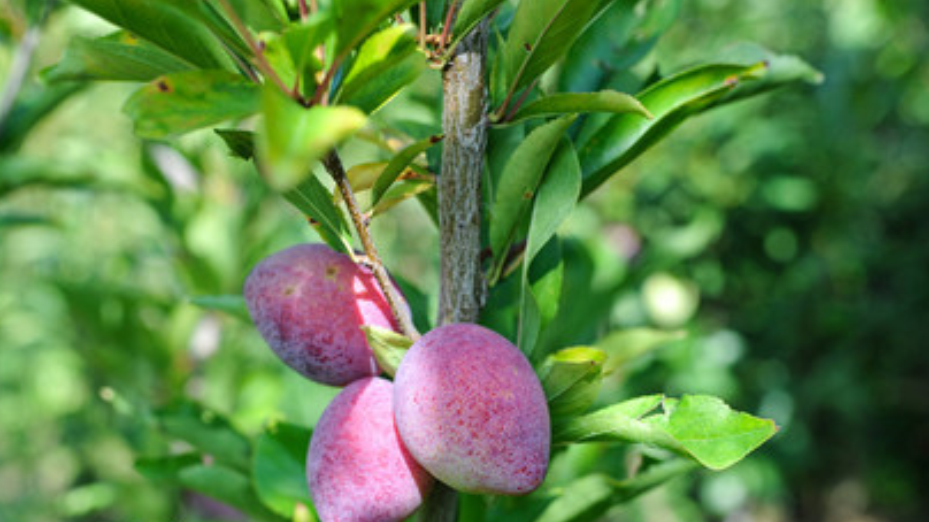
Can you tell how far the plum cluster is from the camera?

260 millimeters

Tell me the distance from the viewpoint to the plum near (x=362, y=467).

268 millimeters

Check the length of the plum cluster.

84 millimeters

